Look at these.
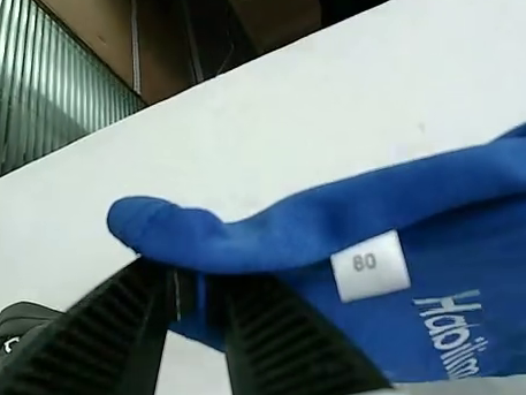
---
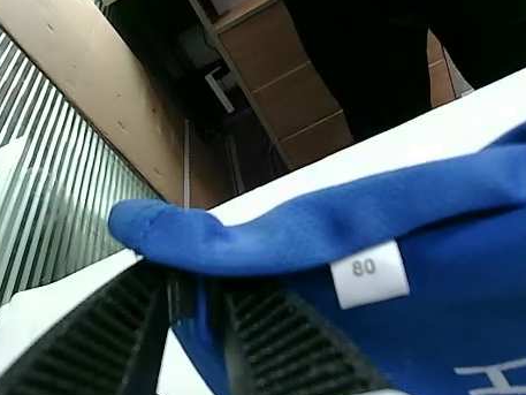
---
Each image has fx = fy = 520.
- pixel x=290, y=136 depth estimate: 1508 millimeters
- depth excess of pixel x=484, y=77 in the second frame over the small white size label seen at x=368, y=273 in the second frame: 798 millimeters
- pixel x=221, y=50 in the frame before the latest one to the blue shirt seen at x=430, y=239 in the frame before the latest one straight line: 1689 millimeters
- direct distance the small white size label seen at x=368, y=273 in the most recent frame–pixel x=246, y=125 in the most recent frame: 2094 millimeters
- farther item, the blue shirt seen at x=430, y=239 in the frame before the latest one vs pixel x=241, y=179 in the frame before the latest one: Pixel x=241, y=179 in the frame before the latest one
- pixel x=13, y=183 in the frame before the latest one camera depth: 596 millimeters
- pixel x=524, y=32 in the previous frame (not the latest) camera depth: 442 millimeters
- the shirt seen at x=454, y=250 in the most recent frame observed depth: 123 millimeters
